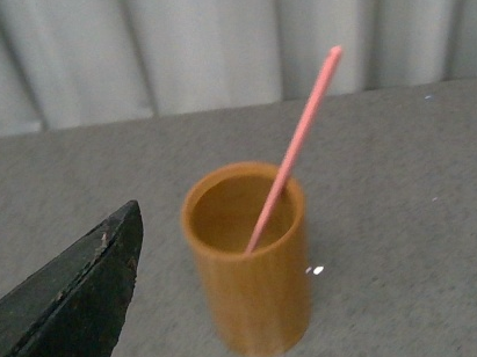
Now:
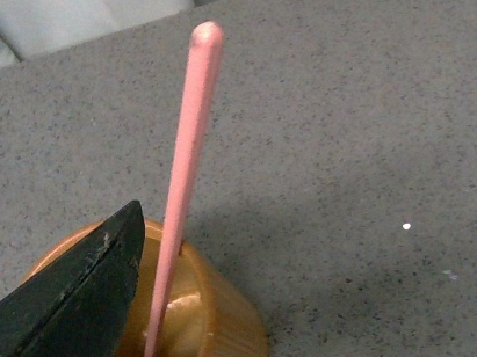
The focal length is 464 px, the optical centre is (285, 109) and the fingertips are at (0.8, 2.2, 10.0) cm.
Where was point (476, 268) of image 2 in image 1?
[469, 285]
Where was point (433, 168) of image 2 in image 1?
[444, 219]
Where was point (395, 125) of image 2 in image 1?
[419, 190]
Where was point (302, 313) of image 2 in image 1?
[338, 294]
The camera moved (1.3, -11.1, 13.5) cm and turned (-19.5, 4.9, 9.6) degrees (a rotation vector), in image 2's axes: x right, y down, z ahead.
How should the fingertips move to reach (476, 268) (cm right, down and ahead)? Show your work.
In image 1: (469, 285)
Lens distortion: small
With the camera's turn undone = (469, 285) rotated by (19.5, -4.9, -9.6) degrees = (427, 91)
Disparity in y = 91 - 268 = -177 px
Pixels from centre = 91 - 109 = -18 px
Depth = (focal length * move down - pixels from centre * move ahead) / disparity = (464 * (-11.1) - (-18) * 13.5) / (-177) = (-5150.4 - (-243)) / (-177) = -4907.4 / (-177) = 27.7 cm
Right of the camera = (x - centre x) * depth / focal length = (476 - 285) * 27.7 / 464 = 11.4 cm
Down from the camera = (y - centre y) * depth / focal length = (268 - 109) * 27.7 / 464 = 9.5 cm
From the fingertips = (right, down, depth) - fingertips = (11.4, 9.5, 27.7) - (0.8, 2.2, 10.0) = (10.6, 7.3, 17.7) cm
Between the fingers? no
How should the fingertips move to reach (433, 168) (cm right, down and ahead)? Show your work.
In image 1: (444, 219)
Lens distortion: small
With the camera's turn undone = (444, 219) rotated by (19.5, -4.9, -9.6) degrees = (401, 35)
Disparity in y = 35 - 168 = -133 px
Pixels from centre = 35 - 109 = -74 px
Depth = (focal length * move down - pixels from centre * move ahead) / disparity = (464 * (-11.1) - (-74) * 13.5) / (-133) = (-5150.4 - (-999)) / (-133) = -4151.4 / (-133) = 31.2 cm
Right of the camera = (x - centre x) * depth / focal length = (433 - 285) * 31.2 / 464 = 10.0 cm
Down from the camera = (y - centre y) * depth / focal length = (168 - 109) * 31.2 / 464 = 4.0 cm
From the fingertips = (right, down, depth) - fingertips = (10.0, 4.0, 31.2) - (0.8, 2.2, 10.0) = (9.2, 1.8, 21.2) cm
Between the fingers? no
